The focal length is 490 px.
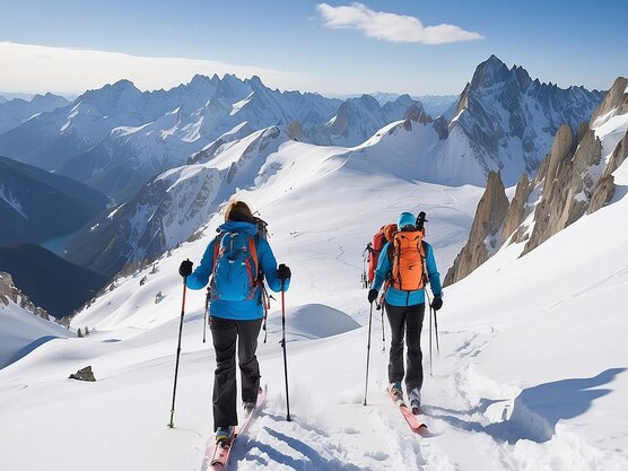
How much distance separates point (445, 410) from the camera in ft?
21.6

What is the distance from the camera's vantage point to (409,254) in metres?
6.57

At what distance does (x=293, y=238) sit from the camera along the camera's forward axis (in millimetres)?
72032

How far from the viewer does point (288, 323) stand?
21.7 meters

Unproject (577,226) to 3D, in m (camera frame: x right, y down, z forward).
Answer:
(12.57, -0.43, 23.03)

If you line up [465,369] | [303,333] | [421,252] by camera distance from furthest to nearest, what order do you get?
[303,333] > [465,369] > [421,252]

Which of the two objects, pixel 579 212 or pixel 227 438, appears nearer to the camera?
pixel 227 438

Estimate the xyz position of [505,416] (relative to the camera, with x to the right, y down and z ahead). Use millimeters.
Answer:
(2343, 2213, 5924)

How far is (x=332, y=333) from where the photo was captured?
937 inches

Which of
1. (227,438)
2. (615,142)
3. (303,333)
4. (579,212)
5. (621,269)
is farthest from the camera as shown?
(615,142)

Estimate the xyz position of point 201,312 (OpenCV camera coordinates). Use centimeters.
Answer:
(-713, 487, 3086)

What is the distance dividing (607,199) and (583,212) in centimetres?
280

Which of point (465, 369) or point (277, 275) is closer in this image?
point (277, 275)

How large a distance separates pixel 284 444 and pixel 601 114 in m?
77.8

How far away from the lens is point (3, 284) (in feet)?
187

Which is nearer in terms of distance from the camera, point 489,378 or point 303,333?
point 489,378

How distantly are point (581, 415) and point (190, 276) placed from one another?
4550 millimetres

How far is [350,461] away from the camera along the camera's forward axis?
5.16 metres

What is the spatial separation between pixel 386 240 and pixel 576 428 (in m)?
3.39

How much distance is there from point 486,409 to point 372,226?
6753cm

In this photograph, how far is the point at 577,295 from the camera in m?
10.2

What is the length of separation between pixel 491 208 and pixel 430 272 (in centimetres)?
4971

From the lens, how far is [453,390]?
23.9ft
